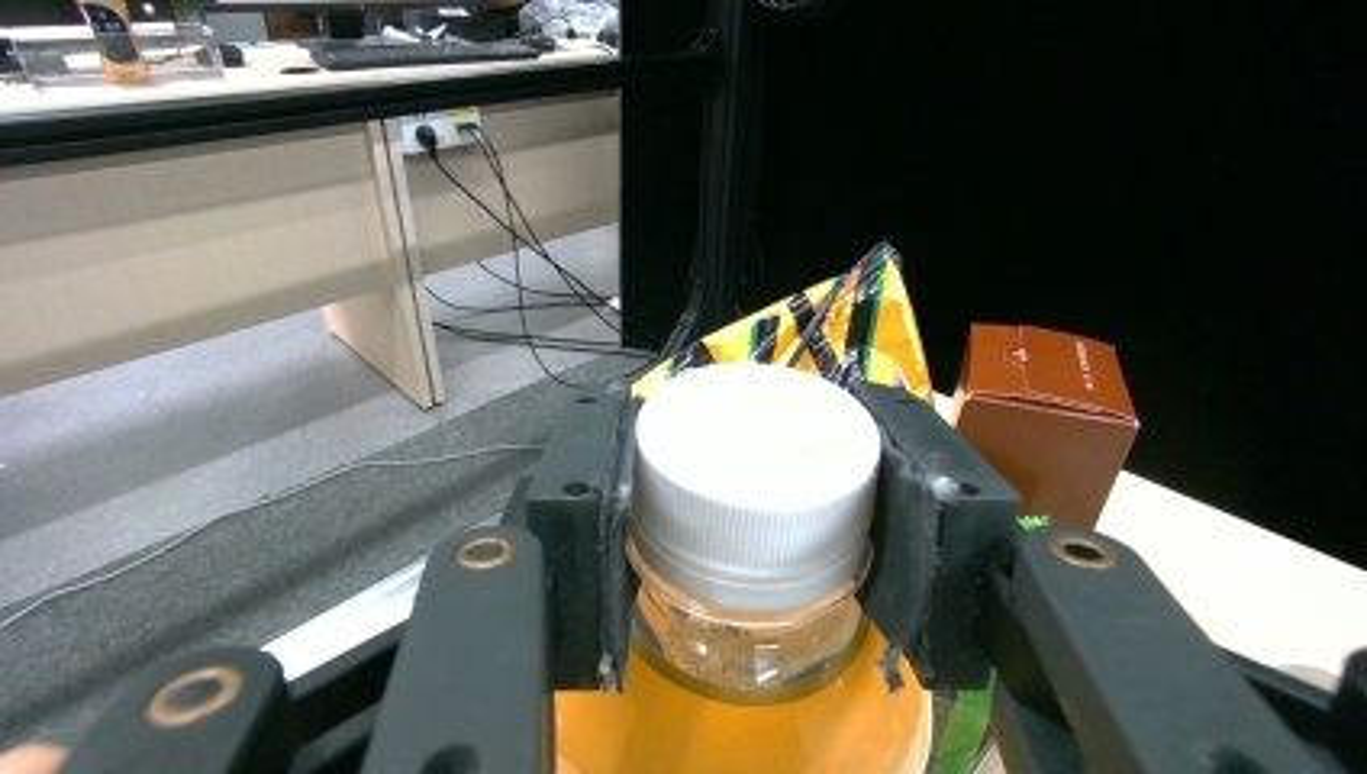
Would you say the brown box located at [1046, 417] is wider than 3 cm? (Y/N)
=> Y.
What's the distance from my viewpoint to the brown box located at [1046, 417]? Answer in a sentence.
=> Along the camera's viewing axis, the brown box located at [1046, 417] is 21.2 cm out.
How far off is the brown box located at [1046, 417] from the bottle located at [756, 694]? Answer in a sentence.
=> The direct distance between the bottle located at [756, 694] and the brown box located at [1046, 417] works out to 17.2 cm.
